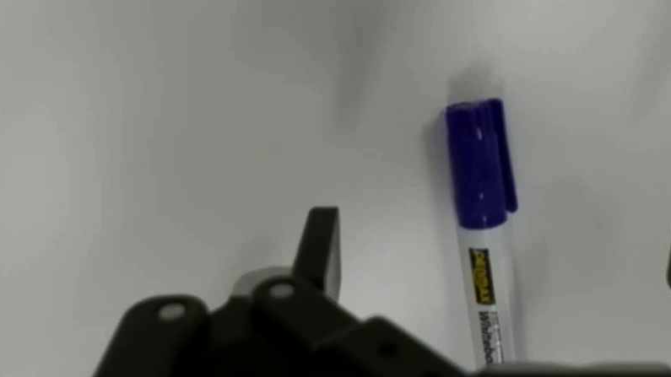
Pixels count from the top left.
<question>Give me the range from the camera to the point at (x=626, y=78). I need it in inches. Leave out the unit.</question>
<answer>7.5</answer>
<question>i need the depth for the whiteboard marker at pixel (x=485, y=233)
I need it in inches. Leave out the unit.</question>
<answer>7.6</answer>
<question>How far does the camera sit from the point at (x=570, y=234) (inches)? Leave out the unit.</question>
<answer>8.1</answer>
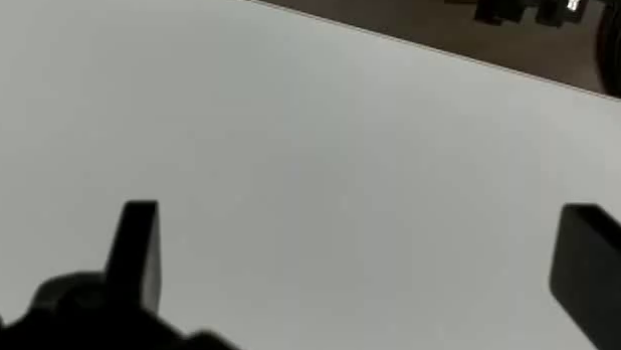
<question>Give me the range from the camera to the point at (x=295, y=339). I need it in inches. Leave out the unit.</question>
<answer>24.3</answer>
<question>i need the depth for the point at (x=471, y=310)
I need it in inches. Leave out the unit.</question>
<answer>24.6</answer>
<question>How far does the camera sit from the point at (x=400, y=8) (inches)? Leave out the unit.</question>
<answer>54.1</answer>
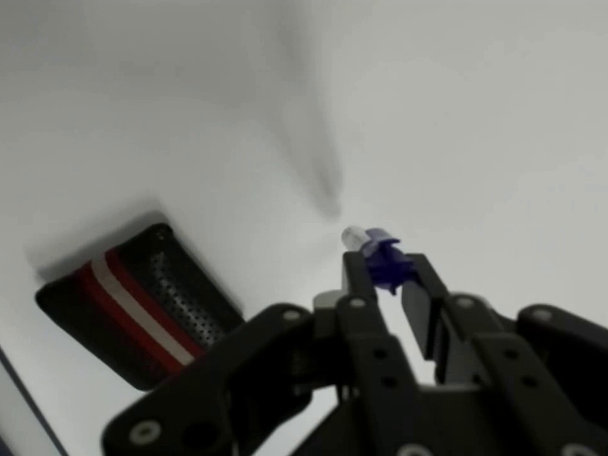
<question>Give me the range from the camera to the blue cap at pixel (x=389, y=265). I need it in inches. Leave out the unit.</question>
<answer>6.5</answer>
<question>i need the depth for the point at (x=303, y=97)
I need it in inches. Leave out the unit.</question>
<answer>10.3</answer>
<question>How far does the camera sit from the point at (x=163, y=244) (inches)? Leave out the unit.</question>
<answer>10.8</answer>
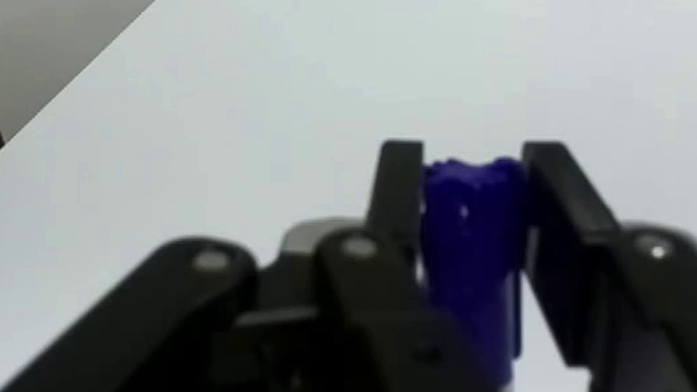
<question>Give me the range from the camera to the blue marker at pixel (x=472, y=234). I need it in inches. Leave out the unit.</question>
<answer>6.3</answer>
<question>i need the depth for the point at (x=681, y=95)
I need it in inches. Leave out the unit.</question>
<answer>19.7</answer>
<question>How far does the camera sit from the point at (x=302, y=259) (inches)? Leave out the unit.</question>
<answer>5.2</answer>
